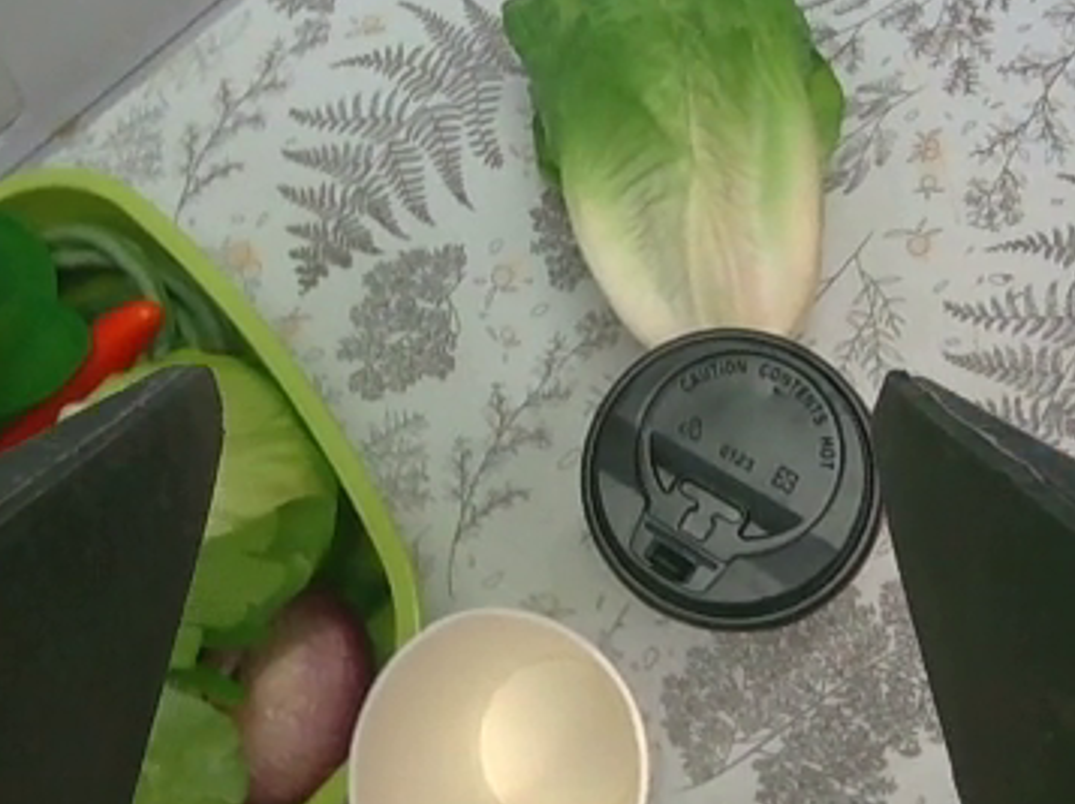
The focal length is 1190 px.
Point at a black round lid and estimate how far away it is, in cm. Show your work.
Location: (724, 465)
Endpoints: (730, 332), (730, 627)
Apparent size = 627 - 332 = 295 px
Physical size ≈ 8.5 cm
Distance = focal length * physical size / apparent size = 1190 * 8.5 / 295 = 34.3 cm
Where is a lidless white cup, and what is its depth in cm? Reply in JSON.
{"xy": [498, 772], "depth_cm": 42.8}
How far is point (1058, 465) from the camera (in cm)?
11.0
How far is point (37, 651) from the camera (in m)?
0.101
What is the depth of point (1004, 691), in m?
0.109
